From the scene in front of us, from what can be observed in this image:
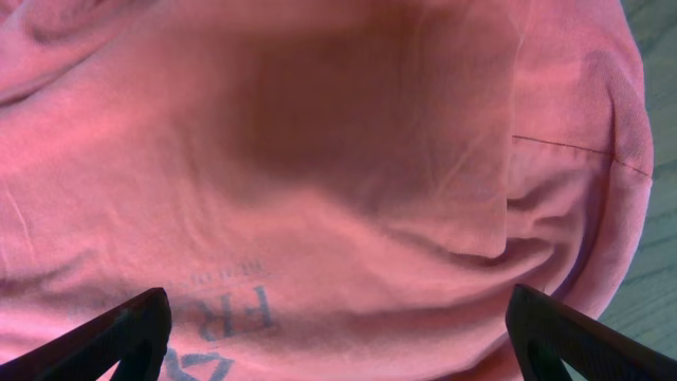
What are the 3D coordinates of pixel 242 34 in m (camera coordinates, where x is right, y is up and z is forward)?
(-0.046, 0.076, 0.169)

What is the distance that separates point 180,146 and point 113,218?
0.052 metres

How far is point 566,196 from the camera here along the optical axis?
17.4 cm

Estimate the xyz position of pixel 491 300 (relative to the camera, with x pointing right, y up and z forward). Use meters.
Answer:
(0.081, -0.058, 0.178)

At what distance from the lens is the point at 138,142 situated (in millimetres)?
173

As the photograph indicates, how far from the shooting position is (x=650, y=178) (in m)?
0.170

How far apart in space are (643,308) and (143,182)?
0.267 m

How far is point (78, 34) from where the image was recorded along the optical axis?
16.9 cm

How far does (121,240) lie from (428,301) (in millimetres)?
163

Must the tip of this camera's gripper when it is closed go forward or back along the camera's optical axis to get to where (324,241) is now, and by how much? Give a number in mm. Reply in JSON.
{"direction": "forward", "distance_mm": 81}

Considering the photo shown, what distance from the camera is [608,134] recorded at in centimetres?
17.1

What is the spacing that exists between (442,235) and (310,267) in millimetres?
69

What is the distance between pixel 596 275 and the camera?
176 mm

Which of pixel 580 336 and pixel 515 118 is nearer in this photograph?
pixel 580 336

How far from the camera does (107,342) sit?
0.071 m

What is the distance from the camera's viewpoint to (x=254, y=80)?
0.171 m

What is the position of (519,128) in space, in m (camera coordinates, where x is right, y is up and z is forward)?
(0.093, 0.030, 0.172)

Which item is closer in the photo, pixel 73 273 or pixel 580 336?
pixel 580 336

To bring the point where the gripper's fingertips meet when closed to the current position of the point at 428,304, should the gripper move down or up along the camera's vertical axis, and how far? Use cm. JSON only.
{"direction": "down", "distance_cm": 2.5}

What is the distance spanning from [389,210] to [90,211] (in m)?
0.154

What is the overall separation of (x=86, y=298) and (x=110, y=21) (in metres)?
0.143

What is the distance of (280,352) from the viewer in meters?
0.179

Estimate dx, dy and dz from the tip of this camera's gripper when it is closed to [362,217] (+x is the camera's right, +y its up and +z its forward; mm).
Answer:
(14, 21, 77)

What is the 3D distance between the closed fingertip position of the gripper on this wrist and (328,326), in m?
0.092
